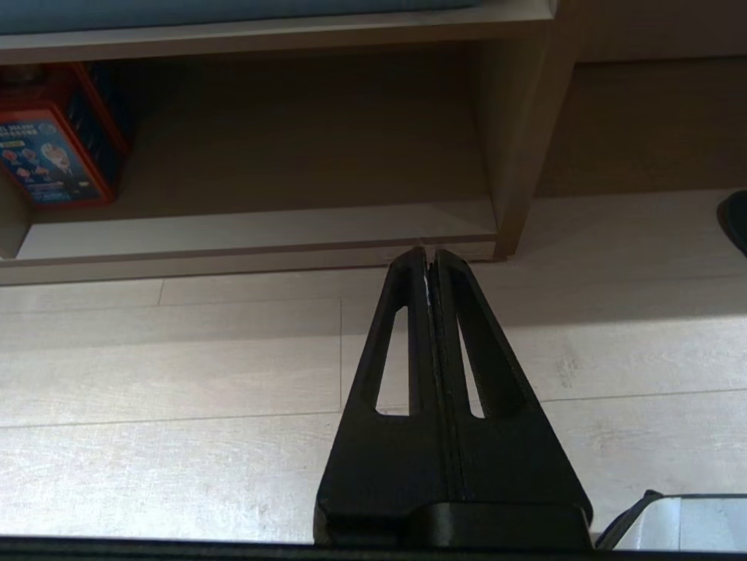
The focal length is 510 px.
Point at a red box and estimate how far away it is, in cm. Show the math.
Position in the image: (34, 121)
Opposite edges: (6, 171), (96, 113)
Apparent size = sqrt((96 - 6)**2 + (171 - 113)**2) = 107 px
Real size ~ 16.2 cm
Depth = focal length * real size / apparent size = 510 * 16.2 / 107 = 77.2 cm
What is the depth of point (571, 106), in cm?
104.8
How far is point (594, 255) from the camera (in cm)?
86.4
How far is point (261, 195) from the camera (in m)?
0.858
